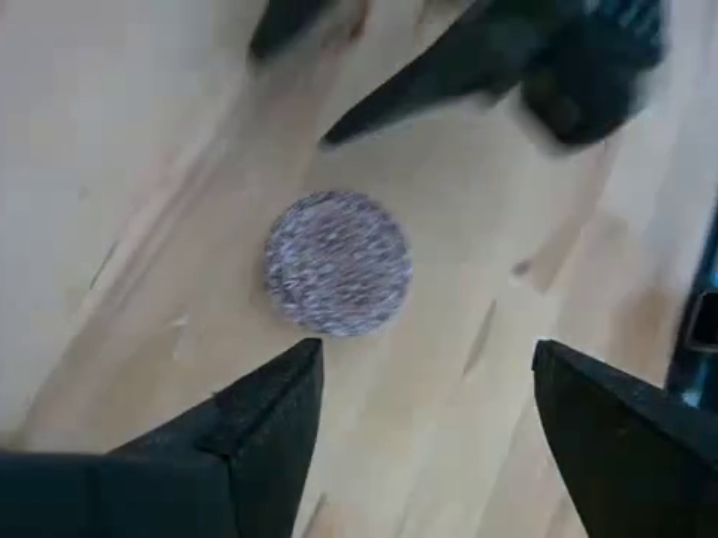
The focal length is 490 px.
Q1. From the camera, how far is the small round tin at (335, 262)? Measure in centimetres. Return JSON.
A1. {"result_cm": 24.4}

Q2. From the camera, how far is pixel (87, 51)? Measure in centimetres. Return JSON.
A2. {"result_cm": 23.0}

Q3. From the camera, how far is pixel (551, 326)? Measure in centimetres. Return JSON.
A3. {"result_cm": 30.3}

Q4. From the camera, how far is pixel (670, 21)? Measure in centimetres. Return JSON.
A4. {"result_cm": 38.3}

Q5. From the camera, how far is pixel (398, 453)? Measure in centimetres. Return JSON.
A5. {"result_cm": 25.6}

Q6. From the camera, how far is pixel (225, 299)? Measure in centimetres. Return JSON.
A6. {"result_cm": 23.6}

